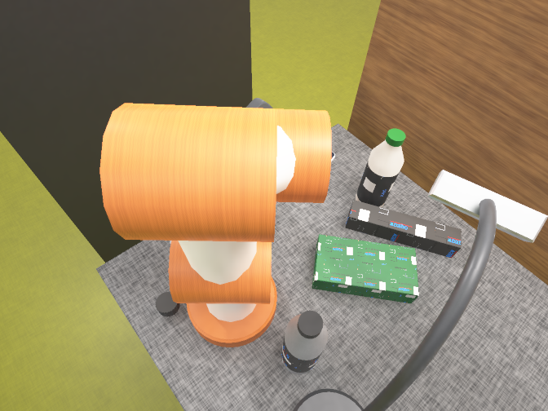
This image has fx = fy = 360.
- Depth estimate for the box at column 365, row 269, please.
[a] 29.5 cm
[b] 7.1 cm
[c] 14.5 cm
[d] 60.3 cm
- d
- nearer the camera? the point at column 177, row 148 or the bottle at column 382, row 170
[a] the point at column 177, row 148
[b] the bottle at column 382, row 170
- a
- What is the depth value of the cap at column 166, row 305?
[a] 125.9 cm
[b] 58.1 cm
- b
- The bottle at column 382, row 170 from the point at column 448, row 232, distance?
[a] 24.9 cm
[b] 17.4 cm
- b
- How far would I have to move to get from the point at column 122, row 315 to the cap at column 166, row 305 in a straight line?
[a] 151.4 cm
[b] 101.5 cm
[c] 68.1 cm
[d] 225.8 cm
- b
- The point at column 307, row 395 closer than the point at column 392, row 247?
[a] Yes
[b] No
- a
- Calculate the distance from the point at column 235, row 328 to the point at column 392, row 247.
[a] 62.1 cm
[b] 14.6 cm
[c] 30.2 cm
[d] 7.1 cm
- c
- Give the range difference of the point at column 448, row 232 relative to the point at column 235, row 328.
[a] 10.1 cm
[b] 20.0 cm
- a
